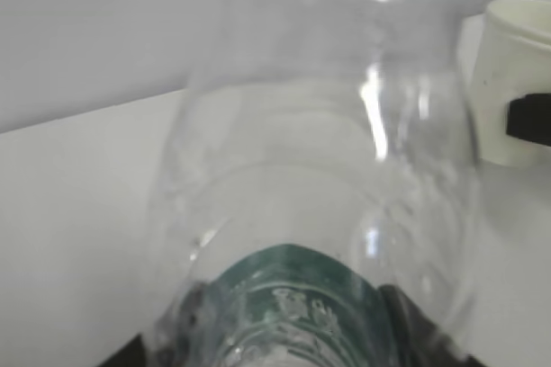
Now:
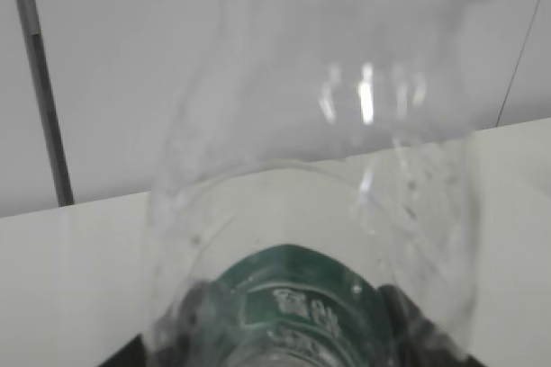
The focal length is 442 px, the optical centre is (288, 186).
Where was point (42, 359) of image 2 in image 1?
out of view
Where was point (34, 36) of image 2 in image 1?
out of view
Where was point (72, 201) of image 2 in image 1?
out of view
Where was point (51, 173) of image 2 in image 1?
out of view
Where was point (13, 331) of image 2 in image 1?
out of view
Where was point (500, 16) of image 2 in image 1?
out of view
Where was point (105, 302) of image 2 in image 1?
[22, 246]
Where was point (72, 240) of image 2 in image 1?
out of view
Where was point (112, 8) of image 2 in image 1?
out of view
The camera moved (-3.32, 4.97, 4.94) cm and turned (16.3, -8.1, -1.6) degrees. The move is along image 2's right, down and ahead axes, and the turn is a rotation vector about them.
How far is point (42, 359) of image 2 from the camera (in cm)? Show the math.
Match in image 1: out of view, so can't triangulate
Estimated depth ≈ 17.3 cm
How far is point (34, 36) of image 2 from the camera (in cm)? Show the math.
Match in image 1: out of view, so can't triangulate
Estimated depth ≈ 22.2 cm
